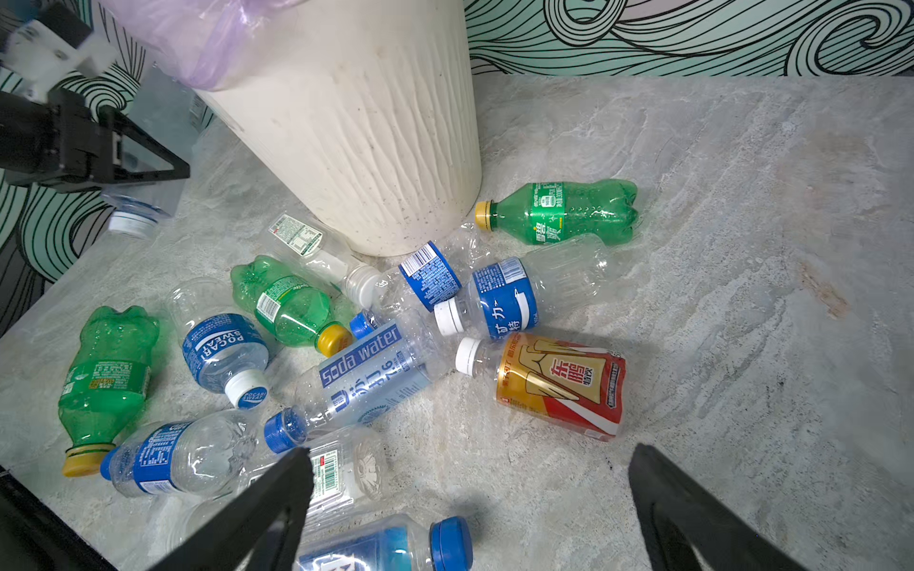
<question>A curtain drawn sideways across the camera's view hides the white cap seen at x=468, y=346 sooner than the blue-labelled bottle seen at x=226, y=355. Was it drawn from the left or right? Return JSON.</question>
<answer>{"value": "right"}</answer>
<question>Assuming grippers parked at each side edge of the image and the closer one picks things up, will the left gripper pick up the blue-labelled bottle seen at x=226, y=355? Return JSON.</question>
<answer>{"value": "yes"}</answer>
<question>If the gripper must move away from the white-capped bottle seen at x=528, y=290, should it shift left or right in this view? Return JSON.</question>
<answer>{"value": "left"}</answer>
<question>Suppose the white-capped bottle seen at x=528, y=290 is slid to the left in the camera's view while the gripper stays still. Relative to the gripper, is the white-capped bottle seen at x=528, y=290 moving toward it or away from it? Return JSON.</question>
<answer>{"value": "toward it"}</answer>
